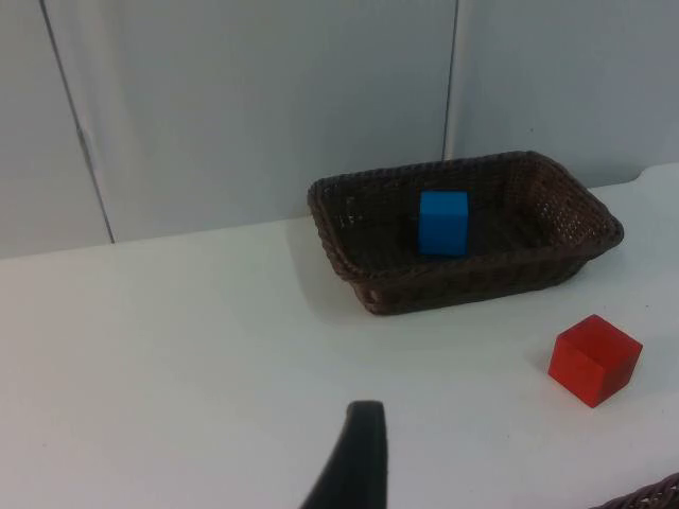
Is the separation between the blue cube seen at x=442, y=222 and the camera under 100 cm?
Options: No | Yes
Yes
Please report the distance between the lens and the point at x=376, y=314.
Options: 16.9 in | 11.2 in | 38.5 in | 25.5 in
25.5 in
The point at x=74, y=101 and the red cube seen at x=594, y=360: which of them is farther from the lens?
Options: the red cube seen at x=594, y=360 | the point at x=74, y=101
the point at x=74, y=101
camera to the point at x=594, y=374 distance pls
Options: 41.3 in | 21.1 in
21.1 in
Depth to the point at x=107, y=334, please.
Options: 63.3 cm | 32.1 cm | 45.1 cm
63.3 cm
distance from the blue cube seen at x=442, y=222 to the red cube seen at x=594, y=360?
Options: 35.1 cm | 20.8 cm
20.8 cm
